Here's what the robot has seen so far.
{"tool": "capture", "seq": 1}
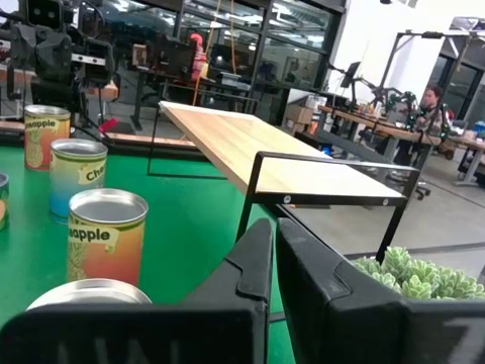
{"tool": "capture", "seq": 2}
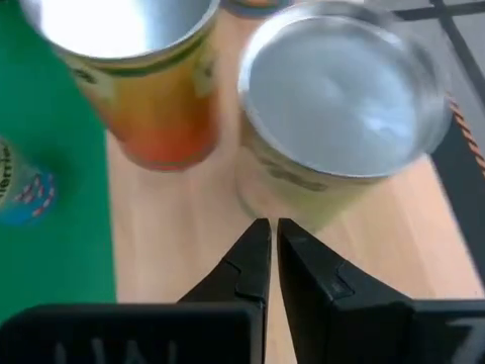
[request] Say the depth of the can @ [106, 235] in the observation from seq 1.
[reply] 0.9 ft
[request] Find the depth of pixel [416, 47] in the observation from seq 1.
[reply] 11.8 ft
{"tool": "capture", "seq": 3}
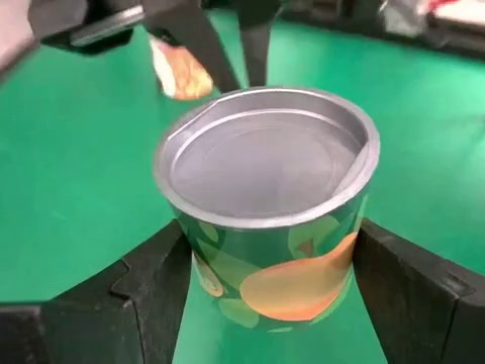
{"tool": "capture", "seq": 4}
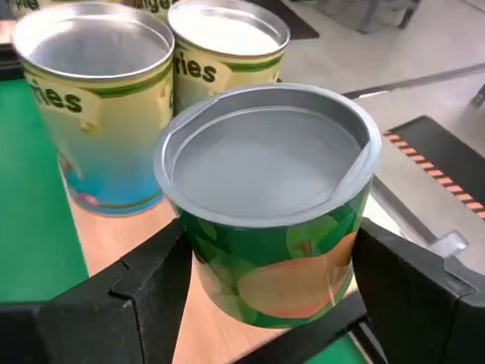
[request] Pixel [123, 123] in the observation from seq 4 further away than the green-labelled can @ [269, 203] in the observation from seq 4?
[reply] Yes
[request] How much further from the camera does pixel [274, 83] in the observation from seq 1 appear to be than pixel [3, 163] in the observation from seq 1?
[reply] 12.7 ft
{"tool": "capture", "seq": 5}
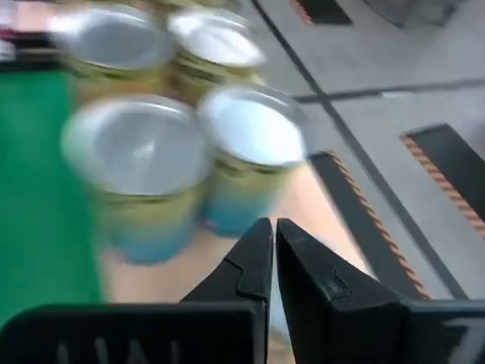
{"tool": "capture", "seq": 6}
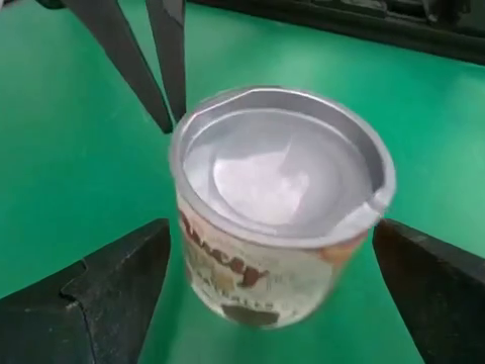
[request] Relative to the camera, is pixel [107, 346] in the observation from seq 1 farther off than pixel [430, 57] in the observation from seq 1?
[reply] No
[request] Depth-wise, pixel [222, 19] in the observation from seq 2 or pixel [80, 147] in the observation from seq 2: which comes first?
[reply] Pixel [222, 19] in the observation from seq 2
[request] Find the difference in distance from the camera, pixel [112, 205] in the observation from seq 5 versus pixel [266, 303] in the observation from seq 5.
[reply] 0.3 ft
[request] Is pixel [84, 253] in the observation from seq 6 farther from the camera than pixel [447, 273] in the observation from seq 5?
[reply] No
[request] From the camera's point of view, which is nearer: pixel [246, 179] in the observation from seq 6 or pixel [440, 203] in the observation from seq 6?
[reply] Pixel [246, 179] in the observation from seq 6
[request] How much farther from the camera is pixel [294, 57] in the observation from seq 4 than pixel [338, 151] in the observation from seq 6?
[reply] 7.7 ft
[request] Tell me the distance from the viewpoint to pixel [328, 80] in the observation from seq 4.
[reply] 7.5 ft
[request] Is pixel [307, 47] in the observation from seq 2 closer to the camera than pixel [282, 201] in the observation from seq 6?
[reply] No
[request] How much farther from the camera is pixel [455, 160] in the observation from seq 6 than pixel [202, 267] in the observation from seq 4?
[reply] 0.3 ft
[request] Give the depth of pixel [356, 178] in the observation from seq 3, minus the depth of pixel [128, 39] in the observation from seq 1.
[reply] -11.6 ft
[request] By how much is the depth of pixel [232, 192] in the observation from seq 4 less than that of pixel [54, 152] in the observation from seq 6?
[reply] 0.2 ft
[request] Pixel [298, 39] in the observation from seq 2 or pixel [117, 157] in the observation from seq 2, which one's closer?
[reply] Pixel [298, 39] in the observation from seq 2
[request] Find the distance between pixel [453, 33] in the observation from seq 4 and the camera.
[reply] 10.8 ft
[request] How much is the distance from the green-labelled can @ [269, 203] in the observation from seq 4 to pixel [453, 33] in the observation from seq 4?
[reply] 13.6 ft
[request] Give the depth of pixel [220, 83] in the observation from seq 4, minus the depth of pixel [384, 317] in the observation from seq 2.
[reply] 0.4 ft
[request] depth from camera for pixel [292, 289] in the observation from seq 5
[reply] 0.3 ft
